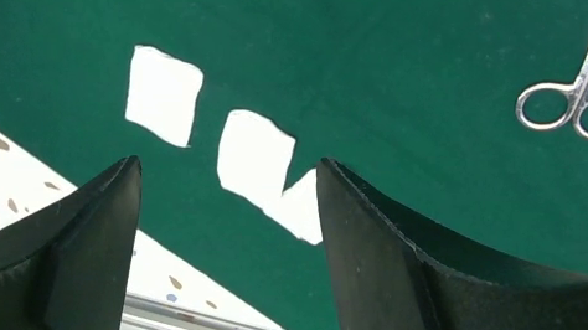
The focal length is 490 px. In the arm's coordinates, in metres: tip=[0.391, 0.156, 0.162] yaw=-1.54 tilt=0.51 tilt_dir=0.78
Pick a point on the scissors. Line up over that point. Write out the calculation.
Scissors: at (584, 92)
Spot straight below the gripper: (324, 20)
Gap right in the image ≈ 0.132 m
Gap up in the image ≈ -0.020 m
Image right, in the arm's axes = (cos(yaw), sin(yaw)) = (cos(-1.54), sin(-1.54)) = (0.031, -1.000)
Image up, in the arm's axes = (-sin(yaw), cos(yaw)) = (1.000, 0.031)
Move = gap right × image right + gap up × image up = 0.132 × (0.031, -1.000) + (-0.020) × (1.000, 0.031) = (-0.016, -0.133) m
Goal = tip + move = (0.391, 0.156) + (-0.016, -0.133) = (0.375, 0.023) m
Length of the move = √((-0.016)² + (-0.133)²) = 0.134 m
Lined up before the move (within 0.02 m)? 0.134 ≥ 0.02, so no
